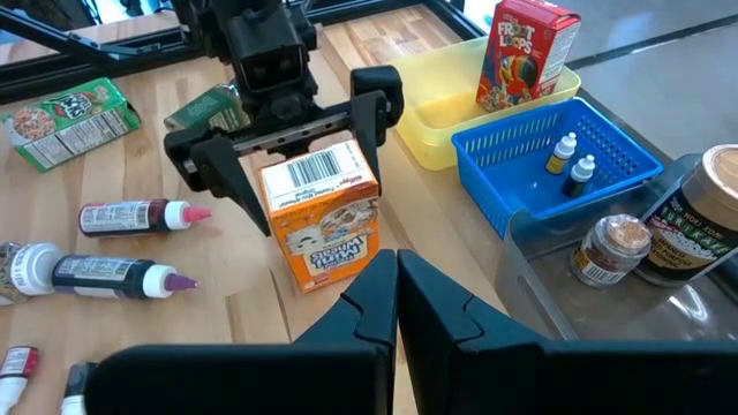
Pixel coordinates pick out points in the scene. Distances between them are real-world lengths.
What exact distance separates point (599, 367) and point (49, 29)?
0.672m

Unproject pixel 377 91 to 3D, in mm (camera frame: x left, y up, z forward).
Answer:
(-7, 86, 284)

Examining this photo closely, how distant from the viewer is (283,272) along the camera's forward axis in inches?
13.50

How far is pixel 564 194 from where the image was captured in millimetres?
379

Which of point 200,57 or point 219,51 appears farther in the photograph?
point 200,57

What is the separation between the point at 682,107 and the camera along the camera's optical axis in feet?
5.643

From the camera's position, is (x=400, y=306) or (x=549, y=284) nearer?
(x=400, y=306)

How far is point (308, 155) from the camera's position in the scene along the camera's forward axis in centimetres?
25.2

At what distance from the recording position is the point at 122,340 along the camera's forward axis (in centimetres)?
31.1

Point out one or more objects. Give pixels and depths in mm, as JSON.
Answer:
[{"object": "orange snack box", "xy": [323, 221], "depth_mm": 249}]

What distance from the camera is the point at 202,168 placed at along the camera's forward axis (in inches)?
10.50

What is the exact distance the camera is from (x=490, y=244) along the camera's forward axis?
13.79 inches

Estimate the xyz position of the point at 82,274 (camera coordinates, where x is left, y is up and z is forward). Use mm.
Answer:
(240, -58, 313)

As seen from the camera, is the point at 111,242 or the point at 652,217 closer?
the point at 652,217

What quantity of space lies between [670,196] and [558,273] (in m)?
0.102

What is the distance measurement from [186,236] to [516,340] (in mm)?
375

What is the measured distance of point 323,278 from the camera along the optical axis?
12.28 inches

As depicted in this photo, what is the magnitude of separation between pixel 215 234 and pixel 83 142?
0.736 ft
